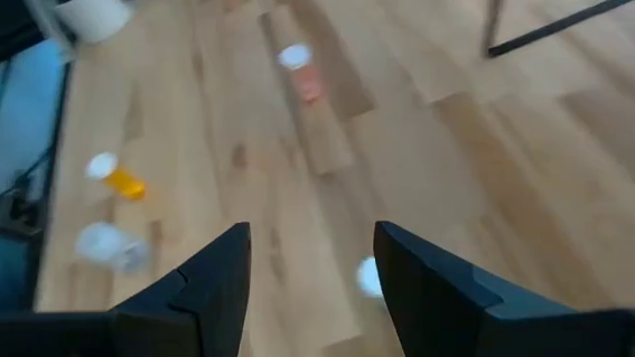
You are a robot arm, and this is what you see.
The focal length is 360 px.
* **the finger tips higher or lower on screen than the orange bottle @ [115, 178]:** Lower.
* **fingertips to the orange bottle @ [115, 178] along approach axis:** 24.5 centimetres.
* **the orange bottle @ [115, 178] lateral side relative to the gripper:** Left.
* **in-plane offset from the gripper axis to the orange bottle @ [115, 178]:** 18.2 centimetres to the left; 7.8 centimetres down.
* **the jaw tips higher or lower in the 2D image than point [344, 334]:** Higher.
